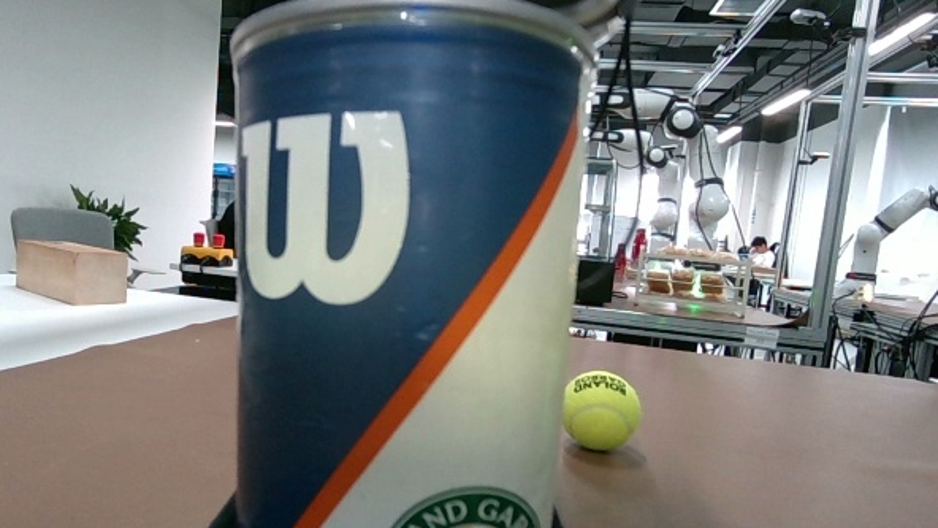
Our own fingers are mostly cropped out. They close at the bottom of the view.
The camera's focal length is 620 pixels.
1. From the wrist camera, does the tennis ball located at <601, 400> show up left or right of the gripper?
right
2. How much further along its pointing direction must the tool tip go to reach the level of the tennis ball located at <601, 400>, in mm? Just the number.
339
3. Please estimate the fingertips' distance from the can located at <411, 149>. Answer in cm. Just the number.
11.1
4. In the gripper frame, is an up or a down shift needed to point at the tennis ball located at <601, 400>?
down
